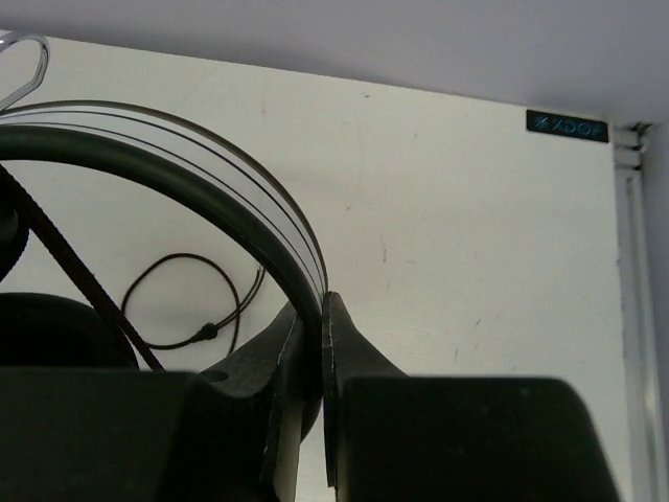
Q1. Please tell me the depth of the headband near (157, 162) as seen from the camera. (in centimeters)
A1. 9.2

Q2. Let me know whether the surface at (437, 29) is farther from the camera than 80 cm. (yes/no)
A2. no

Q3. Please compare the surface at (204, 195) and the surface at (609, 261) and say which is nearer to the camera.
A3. surface at (204, 195)

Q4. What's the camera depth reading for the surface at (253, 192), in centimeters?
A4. 11.0

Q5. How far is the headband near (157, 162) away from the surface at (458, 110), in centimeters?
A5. 50.9

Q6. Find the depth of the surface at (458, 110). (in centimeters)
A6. 52.8

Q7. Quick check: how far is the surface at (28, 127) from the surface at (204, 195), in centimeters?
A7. 4.1

